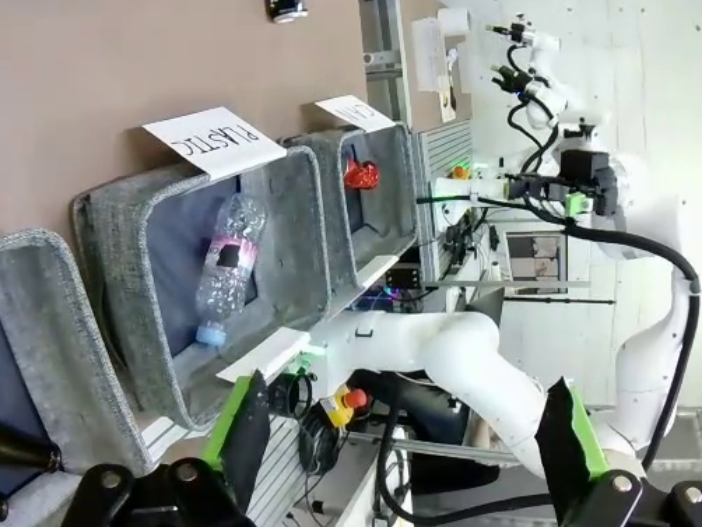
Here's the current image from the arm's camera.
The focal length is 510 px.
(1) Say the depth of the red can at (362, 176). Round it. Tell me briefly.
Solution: Close to 0.86 metres.
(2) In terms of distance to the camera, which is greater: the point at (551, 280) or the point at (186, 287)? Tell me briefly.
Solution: That would be the point at (551, 280).
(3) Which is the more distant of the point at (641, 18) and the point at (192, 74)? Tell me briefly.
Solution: My answer is the point at (641, 18).
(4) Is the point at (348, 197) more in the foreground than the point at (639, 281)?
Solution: yes
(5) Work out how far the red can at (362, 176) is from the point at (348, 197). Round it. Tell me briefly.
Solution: That's roughly 0.05 metres.
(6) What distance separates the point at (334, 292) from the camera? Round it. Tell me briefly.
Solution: About 0.71 metres from the camera.
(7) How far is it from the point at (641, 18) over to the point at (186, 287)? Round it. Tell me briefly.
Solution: They're about 3.32 metres apart.
